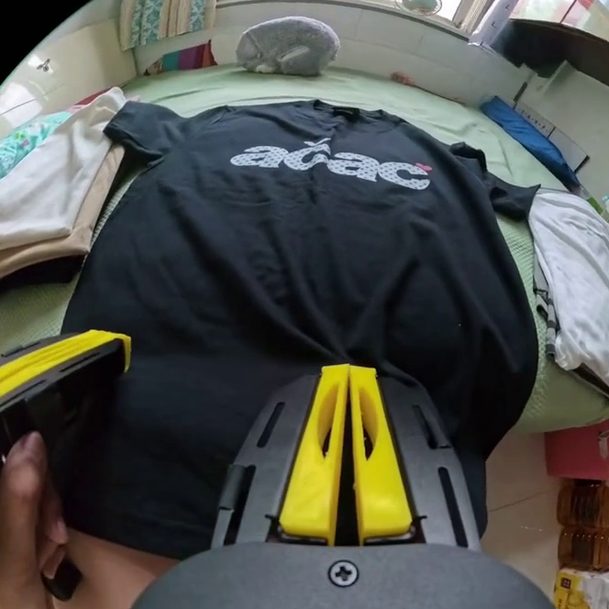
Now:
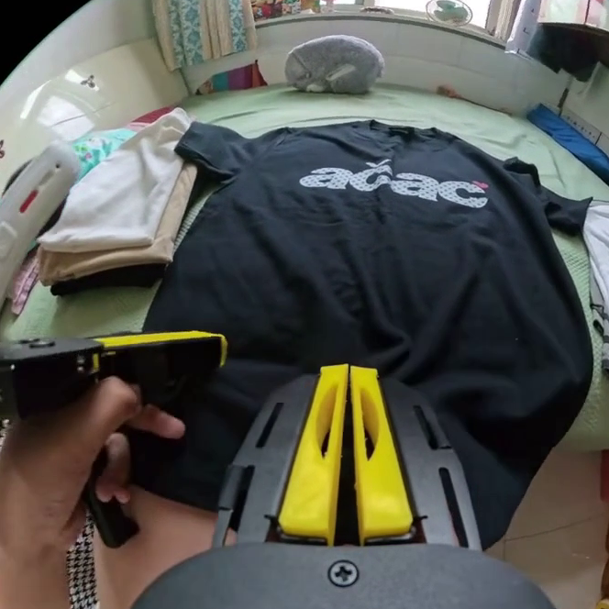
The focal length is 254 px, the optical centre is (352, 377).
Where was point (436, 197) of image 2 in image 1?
[375, 177]
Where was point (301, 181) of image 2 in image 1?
[232, 159]
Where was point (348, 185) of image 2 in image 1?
[281, 164]
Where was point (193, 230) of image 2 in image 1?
[114, 216]
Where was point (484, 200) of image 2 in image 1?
[427, 182]
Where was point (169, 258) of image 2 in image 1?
[86, 248]
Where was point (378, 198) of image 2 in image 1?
[312, 177]
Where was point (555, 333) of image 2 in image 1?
[498, 317]
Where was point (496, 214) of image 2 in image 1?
[438, 196]
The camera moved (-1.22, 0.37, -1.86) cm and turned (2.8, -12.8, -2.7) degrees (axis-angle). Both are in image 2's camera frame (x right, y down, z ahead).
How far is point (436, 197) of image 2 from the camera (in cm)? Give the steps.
Same point in image 1: (375, 177)
Lens distortion: too large to triangulate
Depth by eye ~ 28.9 cm
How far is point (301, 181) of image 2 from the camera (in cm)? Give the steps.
Same point in image 1: (232, 159)
Lens distortion: too large to triangulate
Depth by eye ~ 30.6 cm
